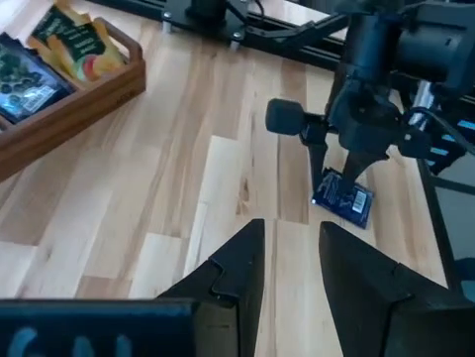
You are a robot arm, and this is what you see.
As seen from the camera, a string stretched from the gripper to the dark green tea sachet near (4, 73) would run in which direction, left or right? left
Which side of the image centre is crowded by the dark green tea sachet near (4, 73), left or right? left
